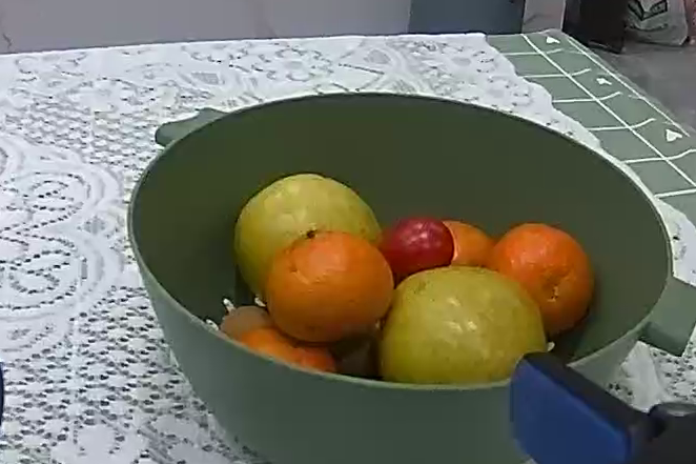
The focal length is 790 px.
Can you estimate how wide the orange near column 332, row 280 actually is (centimeters)? Leave out the unit. -> 4.6
Is the red fruit near column 414, row 247 or is the green bowl the farther one from the camera? -> green bowl
Any idea how far the red fruit near column 414, row 247 is from the orange near column 332, row 280 (centimeters)? Leave out the unit. -> 5.5
